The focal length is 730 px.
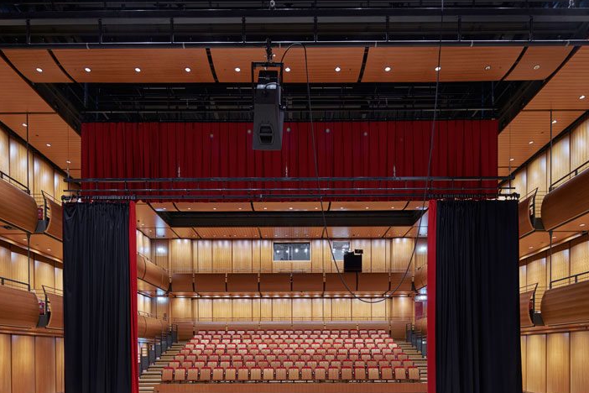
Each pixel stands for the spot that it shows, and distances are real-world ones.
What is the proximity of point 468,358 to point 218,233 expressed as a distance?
41.7 ft

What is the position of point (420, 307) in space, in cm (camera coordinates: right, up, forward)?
(445, -392, 2595)

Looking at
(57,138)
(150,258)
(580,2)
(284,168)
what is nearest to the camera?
(580,2)

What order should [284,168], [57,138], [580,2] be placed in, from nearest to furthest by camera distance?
[580,2] → [284,168] → [57,138]

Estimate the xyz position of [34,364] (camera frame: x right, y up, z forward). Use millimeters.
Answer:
(-6563, -4248, 18618)

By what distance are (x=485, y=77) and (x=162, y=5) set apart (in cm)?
560

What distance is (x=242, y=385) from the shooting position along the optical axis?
60.0 ft

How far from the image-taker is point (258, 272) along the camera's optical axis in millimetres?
26657

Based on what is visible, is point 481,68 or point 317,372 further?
point 317,372

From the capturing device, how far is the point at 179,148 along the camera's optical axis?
14.0m

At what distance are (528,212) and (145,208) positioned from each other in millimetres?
9217

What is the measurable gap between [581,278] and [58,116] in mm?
12753

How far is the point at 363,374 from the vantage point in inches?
734

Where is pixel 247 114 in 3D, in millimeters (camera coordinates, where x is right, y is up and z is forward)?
(-1123, 1938, 17321)

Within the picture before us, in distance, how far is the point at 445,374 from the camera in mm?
13144

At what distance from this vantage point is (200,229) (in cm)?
2316

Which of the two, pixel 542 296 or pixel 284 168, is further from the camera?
pixel 542 296

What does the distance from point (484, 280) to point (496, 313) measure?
0.62 meters

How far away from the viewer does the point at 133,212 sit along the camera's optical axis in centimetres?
1398

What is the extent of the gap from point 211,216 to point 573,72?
12.6 m

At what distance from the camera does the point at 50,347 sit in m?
19.9

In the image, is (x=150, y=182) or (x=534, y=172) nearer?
(x=150, y=182)

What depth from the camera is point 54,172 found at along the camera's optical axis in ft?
66.4
